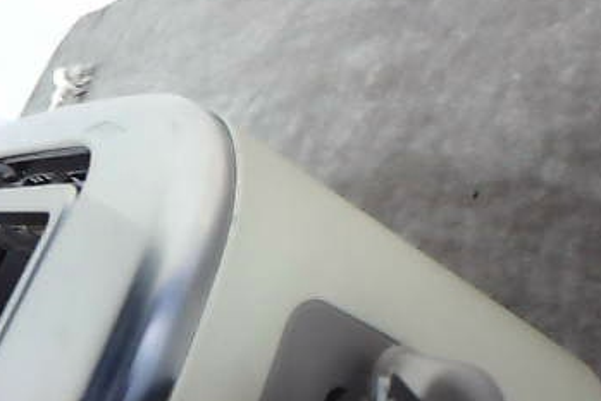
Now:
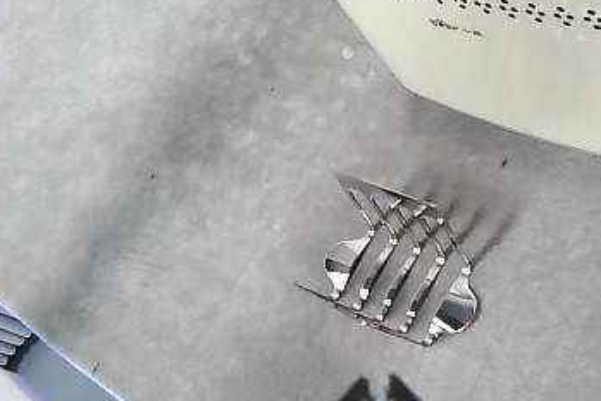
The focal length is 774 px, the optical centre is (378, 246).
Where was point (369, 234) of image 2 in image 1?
out of view
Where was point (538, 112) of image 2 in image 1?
out of view
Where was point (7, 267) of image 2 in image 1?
out of view
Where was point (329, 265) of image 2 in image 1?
out of view
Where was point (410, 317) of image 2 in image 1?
out of view
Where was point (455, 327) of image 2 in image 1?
out of view
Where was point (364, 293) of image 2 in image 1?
out of view
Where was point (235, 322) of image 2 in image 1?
out of view
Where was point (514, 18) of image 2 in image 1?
out of view
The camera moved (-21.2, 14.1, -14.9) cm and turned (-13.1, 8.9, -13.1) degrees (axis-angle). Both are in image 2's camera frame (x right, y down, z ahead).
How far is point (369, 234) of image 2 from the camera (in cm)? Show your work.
Match in image 1: out of view, so can't triangulate
Estimated depth: about 51.0 cm
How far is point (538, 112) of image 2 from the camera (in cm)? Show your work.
Match in image 1: out of view, so can't triangulate
Estimated depth: about 42.6 cm
